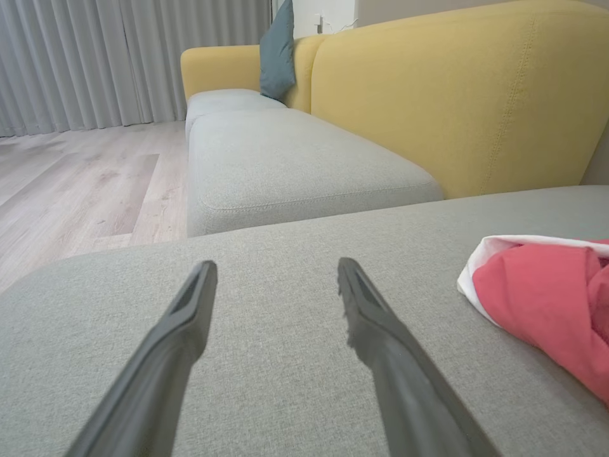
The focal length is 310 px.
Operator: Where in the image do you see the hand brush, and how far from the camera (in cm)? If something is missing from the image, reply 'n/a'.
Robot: n/a
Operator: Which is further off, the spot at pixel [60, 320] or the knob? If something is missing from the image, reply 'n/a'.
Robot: n/a
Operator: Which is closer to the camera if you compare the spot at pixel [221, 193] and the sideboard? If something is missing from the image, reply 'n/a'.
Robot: n/a
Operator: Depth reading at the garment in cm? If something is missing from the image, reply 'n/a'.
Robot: 20.2
